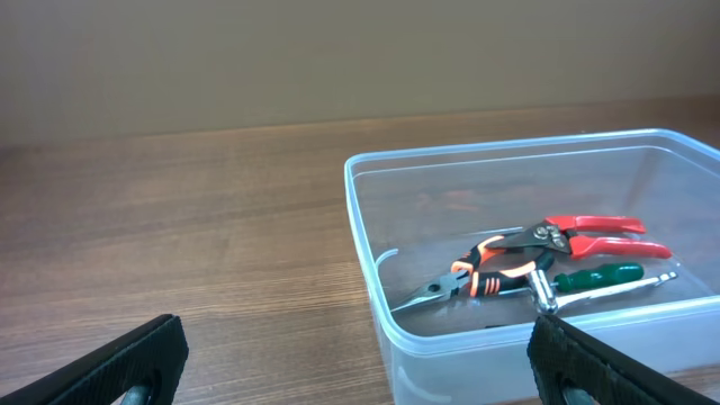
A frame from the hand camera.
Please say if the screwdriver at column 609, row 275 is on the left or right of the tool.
Right.
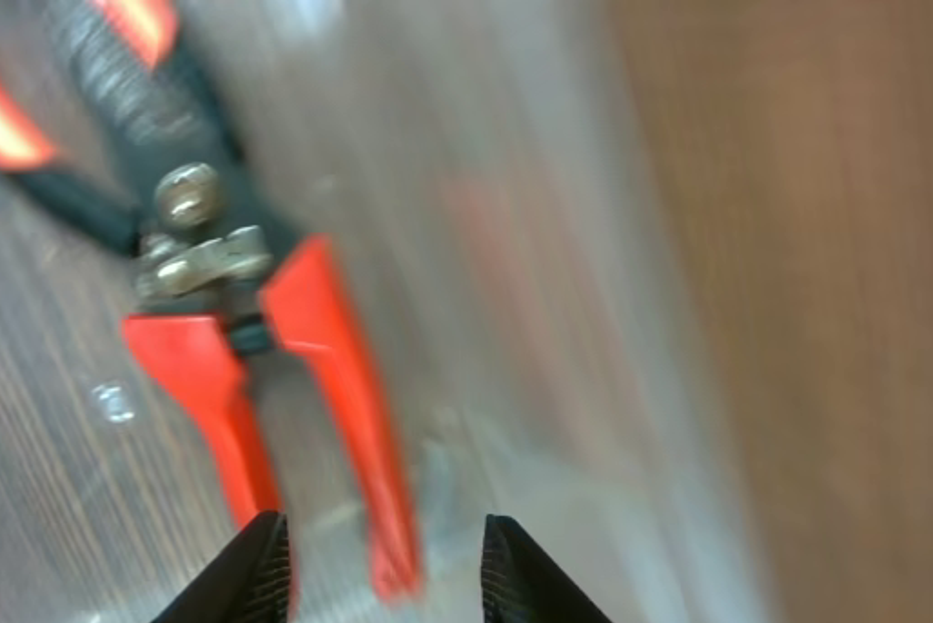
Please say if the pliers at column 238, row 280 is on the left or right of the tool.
Left.
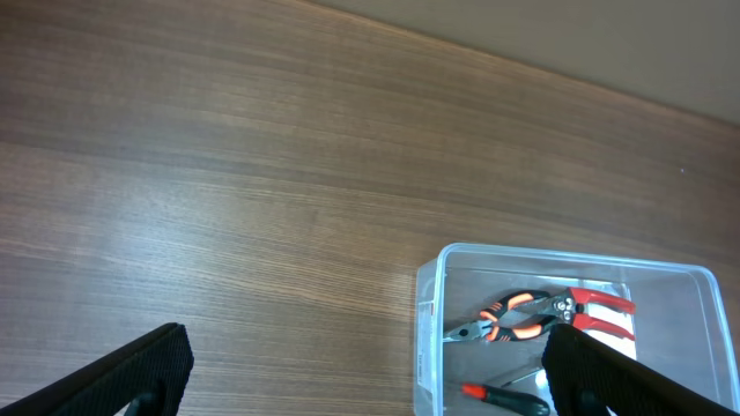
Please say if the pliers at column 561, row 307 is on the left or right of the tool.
Right.
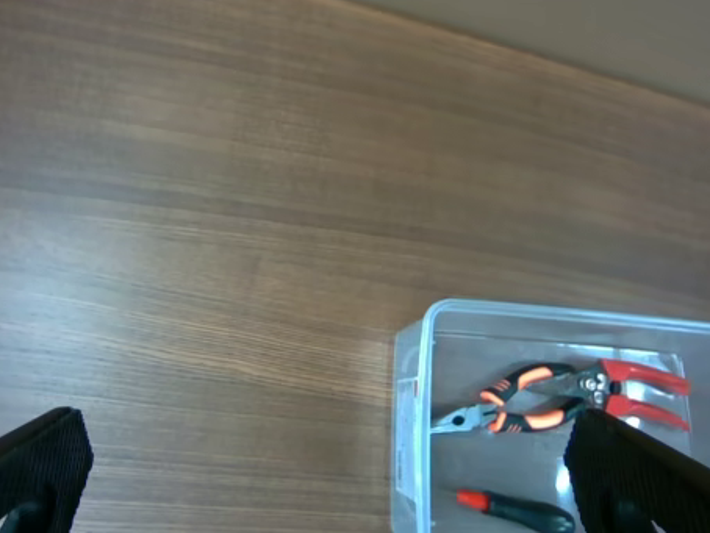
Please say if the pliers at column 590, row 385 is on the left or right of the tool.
Right.
